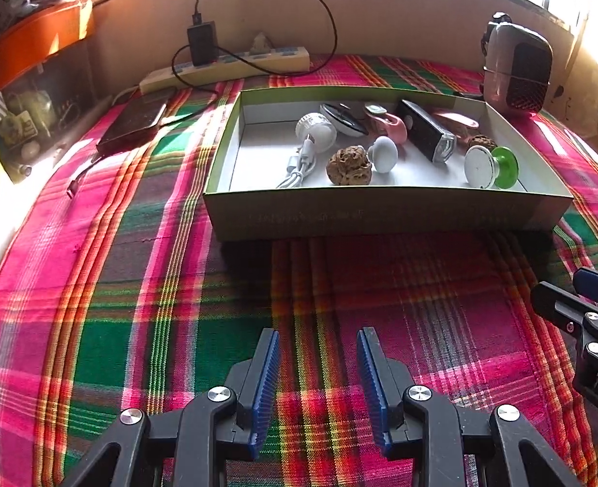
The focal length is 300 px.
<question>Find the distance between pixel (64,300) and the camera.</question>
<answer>146 mm.</answer>
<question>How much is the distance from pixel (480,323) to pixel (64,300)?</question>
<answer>245 mm.</answer>
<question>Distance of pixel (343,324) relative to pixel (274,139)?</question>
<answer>168 mm.</answer>
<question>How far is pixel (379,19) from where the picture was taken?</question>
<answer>414 mm.</answer>
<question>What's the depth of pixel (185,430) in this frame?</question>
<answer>61 mm.</answer>
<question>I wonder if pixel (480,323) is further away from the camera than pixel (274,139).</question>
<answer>No.</answer>
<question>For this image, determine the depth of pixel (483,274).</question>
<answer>146 mm.</answer>
